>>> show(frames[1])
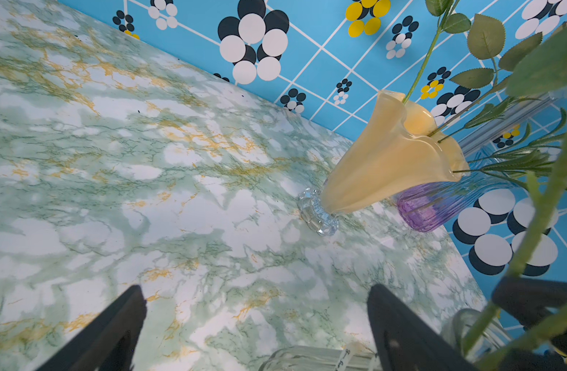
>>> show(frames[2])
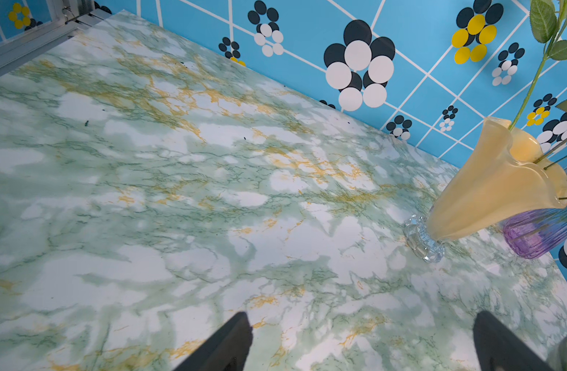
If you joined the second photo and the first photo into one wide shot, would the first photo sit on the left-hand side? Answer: no
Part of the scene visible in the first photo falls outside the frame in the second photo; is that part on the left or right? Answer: right
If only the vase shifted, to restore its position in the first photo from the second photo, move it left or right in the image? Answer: left
